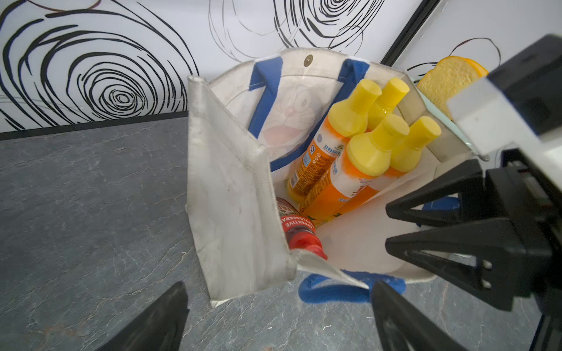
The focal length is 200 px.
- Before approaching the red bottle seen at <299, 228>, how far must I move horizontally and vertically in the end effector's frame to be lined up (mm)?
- right: 19 mm and down: 36 mm
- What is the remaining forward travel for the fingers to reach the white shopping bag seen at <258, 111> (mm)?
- ~180 mm
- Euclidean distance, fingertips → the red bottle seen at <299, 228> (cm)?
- ~9.3 cm
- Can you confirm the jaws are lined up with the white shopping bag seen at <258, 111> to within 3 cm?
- no
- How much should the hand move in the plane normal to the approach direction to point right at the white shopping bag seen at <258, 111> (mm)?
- left: 24 mm and up: 48 mm
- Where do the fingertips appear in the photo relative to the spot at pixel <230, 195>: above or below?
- below
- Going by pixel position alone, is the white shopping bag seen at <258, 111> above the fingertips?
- yes
